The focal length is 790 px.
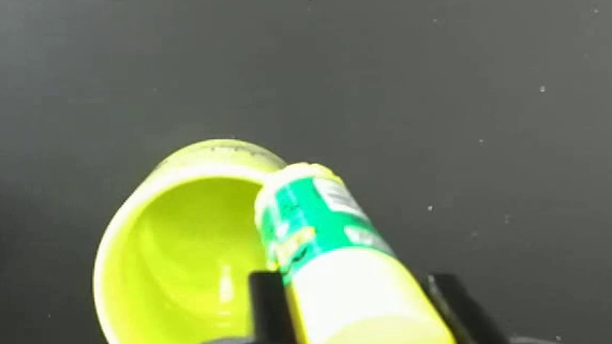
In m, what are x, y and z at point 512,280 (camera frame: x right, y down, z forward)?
(0.094, 0.050, 0.371)

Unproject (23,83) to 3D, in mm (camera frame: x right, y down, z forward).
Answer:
(-124, -39, 337)

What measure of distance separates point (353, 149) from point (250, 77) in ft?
0.182

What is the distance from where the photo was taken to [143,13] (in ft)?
1.109

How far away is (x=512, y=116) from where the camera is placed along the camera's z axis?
360 millimetres

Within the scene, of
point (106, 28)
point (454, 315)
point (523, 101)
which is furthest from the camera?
point (523, 101)

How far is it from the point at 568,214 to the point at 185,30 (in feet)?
0.620

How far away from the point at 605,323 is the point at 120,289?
22.9 centimetres

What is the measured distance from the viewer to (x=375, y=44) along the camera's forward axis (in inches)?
13.76

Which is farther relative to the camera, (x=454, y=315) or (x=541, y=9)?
(x=541, y=9)

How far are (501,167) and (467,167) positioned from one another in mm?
15

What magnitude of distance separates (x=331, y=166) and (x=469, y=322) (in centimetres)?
21.3

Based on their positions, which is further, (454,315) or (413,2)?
(413,2)

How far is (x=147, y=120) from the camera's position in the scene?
0.344 m

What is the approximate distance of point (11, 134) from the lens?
13.36 inches

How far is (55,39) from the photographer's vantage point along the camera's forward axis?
13.22 inches

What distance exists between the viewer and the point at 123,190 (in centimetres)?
34.8

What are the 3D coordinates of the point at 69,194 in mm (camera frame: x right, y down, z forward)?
(-107, 10, 346)

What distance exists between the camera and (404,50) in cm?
35.1

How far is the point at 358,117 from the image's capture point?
1.159 feet

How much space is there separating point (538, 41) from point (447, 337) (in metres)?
0.239

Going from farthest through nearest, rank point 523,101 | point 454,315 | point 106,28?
point 523,101, point 106,28, point 454,315

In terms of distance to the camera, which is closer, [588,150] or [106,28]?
[106,28]
